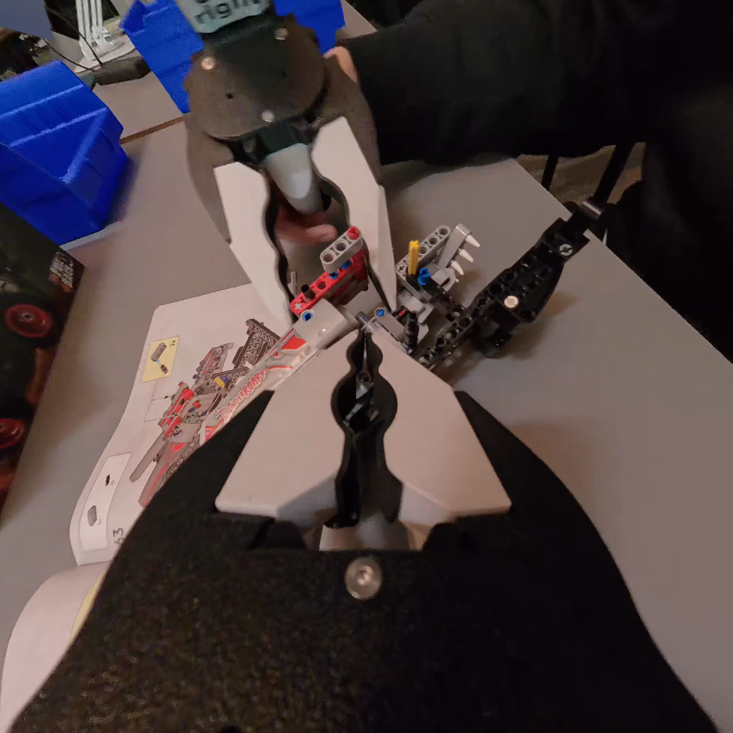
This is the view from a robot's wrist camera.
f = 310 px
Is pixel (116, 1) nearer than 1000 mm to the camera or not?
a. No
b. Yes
a.

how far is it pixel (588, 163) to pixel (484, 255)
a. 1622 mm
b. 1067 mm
a.

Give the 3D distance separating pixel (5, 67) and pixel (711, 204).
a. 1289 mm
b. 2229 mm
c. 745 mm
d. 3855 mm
d.

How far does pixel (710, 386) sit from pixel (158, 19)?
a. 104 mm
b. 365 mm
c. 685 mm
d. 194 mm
c.

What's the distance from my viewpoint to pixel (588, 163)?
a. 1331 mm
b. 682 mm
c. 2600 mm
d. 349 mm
a.

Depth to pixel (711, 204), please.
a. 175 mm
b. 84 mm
a.

